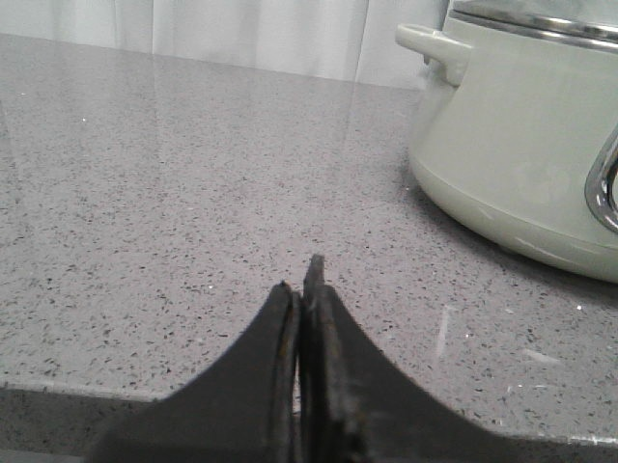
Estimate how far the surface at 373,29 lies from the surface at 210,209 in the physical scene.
51.6 centimetres

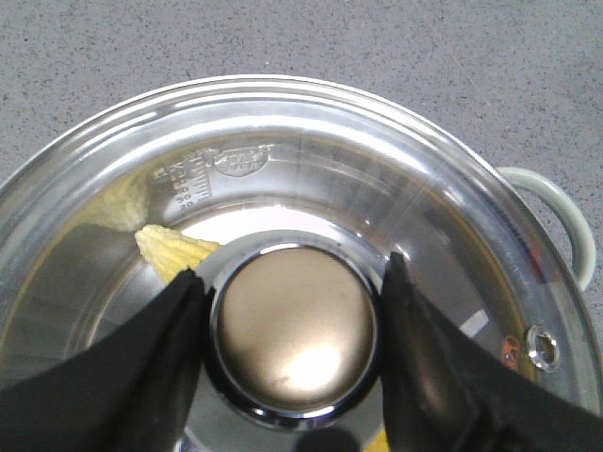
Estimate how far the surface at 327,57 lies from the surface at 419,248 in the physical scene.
23.2 centimetres

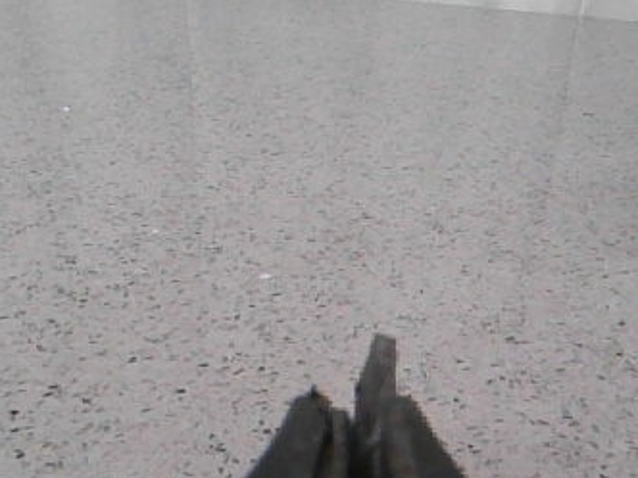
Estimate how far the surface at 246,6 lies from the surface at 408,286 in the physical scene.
44.2 centimetres

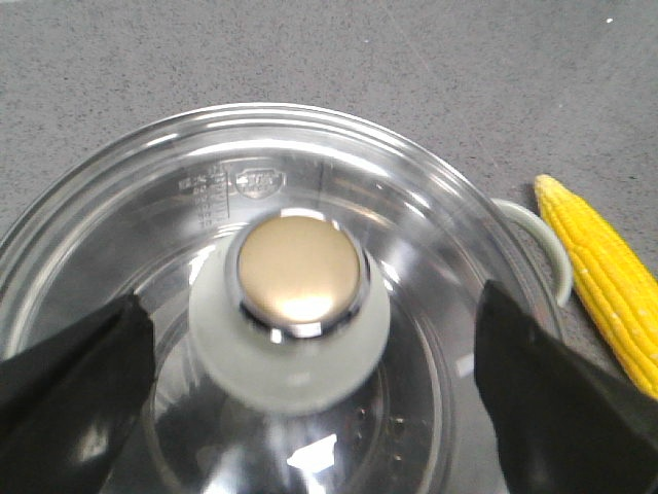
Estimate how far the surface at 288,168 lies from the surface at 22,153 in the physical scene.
24.2 centimetres

